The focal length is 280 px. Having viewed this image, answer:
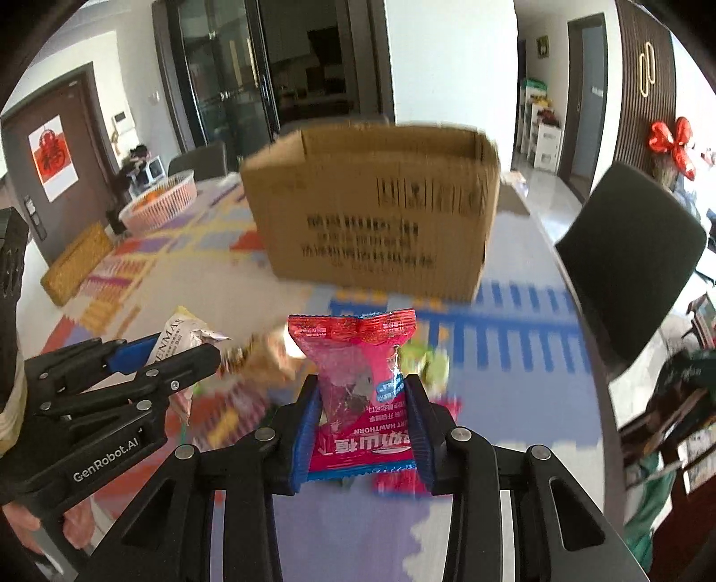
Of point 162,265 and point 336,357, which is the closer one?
point 336,357

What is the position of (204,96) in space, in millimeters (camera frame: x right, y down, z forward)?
(-1090, -1470, 1243)

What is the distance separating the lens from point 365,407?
0.103m

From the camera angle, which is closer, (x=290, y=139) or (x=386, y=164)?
(x=386, y=164)

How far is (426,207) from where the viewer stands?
0.667 feet

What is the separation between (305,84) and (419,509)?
4130 mm

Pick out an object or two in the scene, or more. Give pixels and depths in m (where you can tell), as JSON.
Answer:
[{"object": "red hawthorn snack packet", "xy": [358, 381], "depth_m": 0.105}, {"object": "woven tray", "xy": [76, 264]}]

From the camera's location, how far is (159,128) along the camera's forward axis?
132.4 cm

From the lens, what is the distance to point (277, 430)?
76mm

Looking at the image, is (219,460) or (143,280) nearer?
(219,460)

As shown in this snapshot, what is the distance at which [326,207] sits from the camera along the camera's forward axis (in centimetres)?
23.0

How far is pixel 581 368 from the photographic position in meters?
0.202

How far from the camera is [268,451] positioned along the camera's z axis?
67 millimetres

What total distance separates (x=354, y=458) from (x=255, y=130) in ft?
6.366

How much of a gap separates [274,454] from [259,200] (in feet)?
0.786

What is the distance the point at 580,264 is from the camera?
56.8cm

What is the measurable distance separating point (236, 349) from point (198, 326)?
3.62 inches

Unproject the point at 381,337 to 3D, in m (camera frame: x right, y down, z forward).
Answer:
(0.008, 0.012, 0.116)
